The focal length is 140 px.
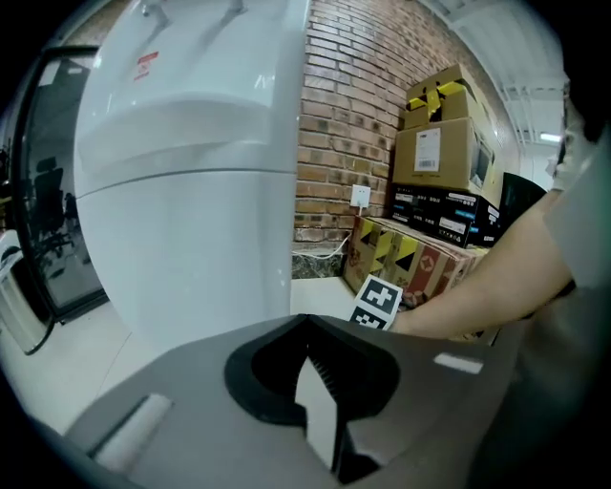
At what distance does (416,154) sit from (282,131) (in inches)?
22.33

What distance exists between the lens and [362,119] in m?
0.448

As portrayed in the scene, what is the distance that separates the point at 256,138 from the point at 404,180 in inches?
23.42

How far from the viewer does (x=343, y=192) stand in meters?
0.548

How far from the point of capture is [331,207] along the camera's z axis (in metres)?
0.561

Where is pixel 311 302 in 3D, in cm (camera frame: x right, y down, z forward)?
(2.6, 22.0, 50.9)

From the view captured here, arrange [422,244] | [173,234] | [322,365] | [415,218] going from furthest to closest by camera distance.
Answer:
[415,218] > [422,244] > [173,234] > [322,365]

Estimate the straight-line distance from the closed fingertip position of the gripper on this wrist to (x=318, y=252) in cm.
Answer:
50.2

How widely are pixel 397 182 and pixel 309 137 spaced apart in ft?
1.304

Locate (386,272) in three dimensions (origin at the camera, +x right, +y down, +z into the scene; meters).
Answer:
(0.243, 0.089, 0.391)

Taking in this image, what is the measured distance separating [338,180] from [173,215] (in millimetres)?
533

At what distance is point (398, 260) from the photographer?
0.348 meters

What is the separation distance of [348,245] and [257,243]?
1.662 ft

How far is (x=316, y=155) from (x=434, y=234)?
1.642 ft

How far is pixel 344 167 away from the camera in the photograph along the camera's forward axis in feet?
1.681

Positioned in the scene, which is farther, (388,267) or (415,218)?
(415,218)

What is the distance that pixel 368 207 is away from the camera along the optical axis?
1.937ft

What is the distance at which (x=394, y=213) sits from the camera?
0.579m

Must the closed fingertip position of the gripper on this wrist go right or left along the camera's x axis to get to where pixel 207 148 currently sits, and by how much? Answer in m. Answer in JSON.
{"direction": "left", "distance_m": 0.086}

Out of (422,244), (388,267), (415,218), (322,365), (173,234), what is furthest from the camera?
(415,218)

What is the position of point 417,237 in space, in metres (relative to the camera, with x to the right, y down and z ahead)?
(0.289, -0.014, 0.312)

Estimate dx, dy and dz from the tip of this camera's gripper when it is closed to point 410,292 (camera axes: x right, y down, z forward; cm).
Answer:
(25.9, 7.2, 19.3)

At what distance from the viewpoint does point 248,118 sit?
3.53 inches

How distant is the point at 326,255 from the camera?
0.612 m

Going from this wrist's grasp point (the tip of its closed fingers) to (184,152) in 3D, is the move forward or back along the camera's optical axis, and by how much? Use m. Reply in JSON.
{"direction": "back", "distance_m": 0.025}

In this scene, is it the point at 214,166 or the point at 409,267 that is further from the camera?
the point at 409,267

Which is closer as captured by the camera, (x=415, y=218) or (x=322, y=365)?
(x=322, y=365)
